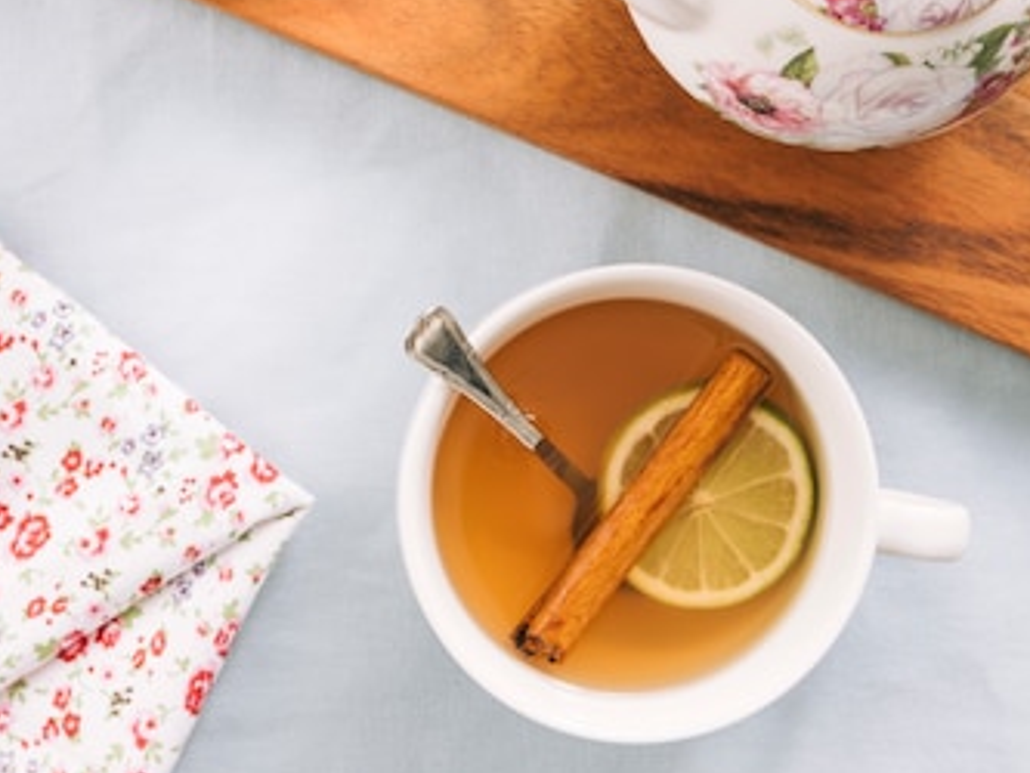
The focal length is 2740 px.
(1) What is the length of the cinnamon stick at its widest or tallest, whichever is longer (inches)?
Solution: 3.6
(2) Q: distance between the metal spoon near (x=496, y=403) and the cinnamon stick near (x=641, y=508) (inches)?
Solution: 2.0
(3) Would the white ceramic cup make it through a 2.1 in-wide passage? Write 1 for yes and 0 for no.
Solution: 0
(4) What's the camera's distance to the metal spoon (inches)?
Solution: 25.8
(5) Let's figure out how wide the cinnamon stick is. Use inches.
Solution: 0.5
